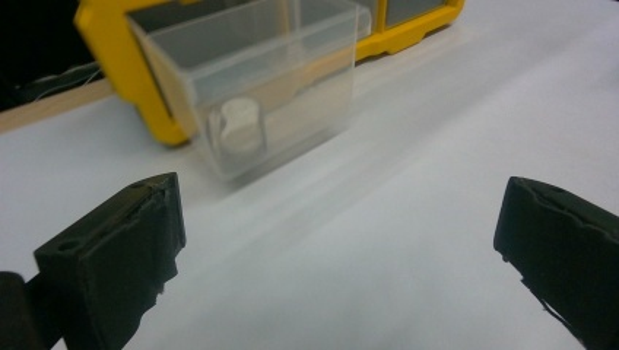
Query: is there a small white cylinder here
Reply YES or NO.
Result: YES
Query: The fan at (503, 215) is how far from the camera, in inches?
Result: I can't spot any fan.
Query: Which has the lower depth value, point (552, 146) or point (403, 47)?
Result: The nearer one is point (552, 146).
